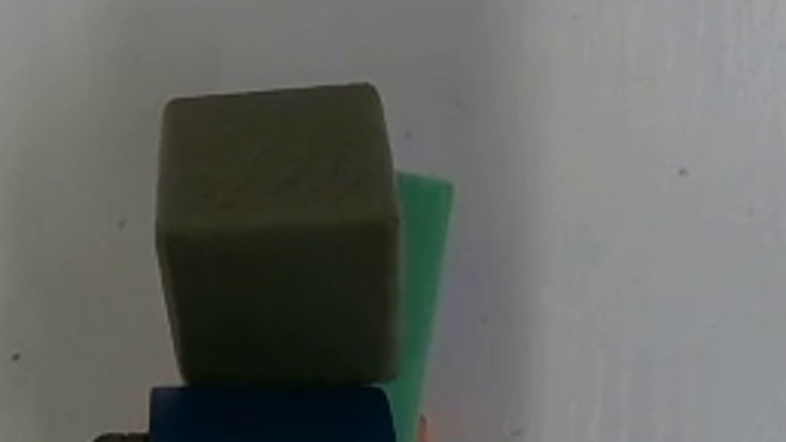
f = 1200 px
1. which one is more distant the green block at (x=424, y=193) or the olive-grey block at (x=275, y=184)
Of the two, the green block at (x=424, y=193) and the olive-grey block at (x=275, y=184), the farther is the green block.
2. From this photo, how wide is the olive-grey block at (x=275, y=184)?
Width-wise, the olive-grey block at (x=275, y=184) comes in at 2.8 cm.
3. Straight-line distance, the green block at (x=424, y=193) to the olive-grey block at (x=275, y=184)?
The real-world distance between the green block at (x=424, y=193) and the olive-grey block at (x=275, y=184) is approximately 6.1 cm.
